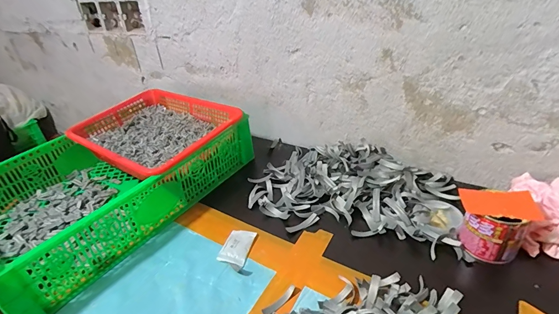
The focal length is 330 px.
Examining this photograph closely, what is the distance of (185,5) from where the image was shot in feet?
2.292

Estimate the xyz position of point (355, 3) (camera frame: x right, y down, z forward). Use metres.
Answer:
(0.117, -0.239, 0.530)

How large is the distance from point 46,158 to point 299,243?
50.6 centimetres

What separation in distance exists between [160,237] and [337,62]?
0.421 metres

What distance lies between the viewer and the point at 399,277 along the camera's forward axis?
417mm

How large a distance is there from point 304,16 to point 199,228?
40.3 cm

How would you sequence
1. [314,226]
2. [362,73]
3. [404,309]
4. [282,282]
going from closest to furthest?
[404,309]
[282,282]
[314,226]
[362,73]

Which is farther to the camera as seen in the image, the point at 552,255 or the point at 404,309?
the point at 552,255

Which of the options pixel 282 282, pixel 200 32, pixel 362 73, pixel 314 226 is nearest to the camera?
pixel 282 282

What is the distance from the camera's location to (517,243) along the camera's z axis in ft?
1.391

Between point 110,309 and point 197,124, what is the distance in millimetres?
379

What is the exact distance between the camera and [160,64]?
0.830 metres

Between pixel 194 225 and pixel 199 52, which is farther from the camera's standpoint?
pixel 199 52

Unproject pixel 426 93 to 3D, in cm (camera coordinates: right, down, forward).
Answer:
(23.1, -10.1, 54.8)

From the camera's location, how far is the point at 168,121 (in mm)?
695

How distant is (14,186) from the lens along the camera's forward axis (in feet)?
1.826

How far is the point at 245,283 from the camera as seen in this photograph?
43.1cm

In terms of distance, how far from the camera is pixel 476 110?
1.717 feet

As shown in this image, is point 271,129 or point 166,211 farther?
point 271,129

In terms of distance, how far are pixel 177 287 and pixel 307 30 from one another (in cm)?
46.8

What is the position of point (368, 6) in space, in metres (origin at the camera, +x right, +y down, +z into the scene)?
(0.135, -0.231, 0.524)

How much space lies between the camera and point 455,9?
47.3cm

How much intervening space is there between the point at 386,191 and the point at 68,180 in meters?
0.594
